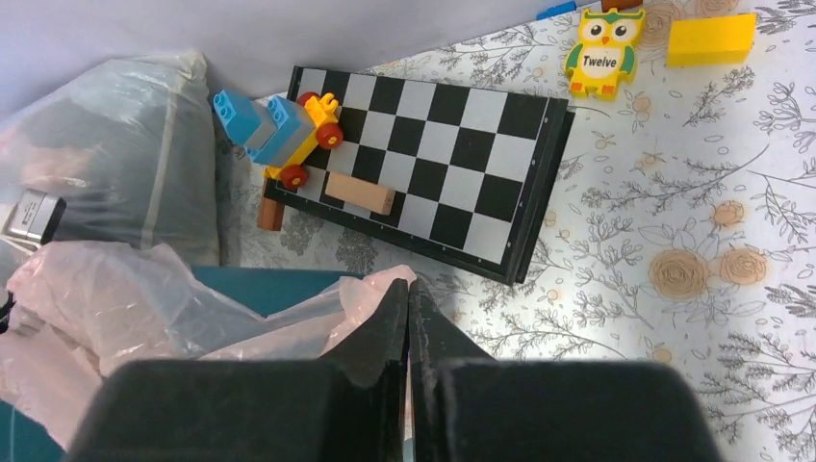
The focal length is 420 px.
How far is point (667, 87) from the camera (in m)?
0.33
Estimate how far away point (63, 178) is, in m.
0.40
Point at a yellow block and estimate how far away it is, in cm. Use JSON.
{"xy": [712, 40], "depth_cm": 29.5}
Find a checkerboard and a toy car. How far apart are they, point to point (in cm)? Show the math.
Checkerboard: at (460, 144), depth: about 37.4 cm
Toy car: at (279, 130), depth: about 39.8 cm
Difference in the image plane: about 17.2 cm
Depth difference = 39.8 - 37.4 = 2.4 cm
Straight-line distance = sqrt(difference in the image plane^2 + depth difference^2) = sqrt(17.2^2 + 2.4^2) = 17.4 cm
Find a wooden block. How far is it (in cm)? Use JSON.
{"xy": [361, 192], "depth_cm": 41.0}
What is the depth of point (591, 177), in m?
0.35
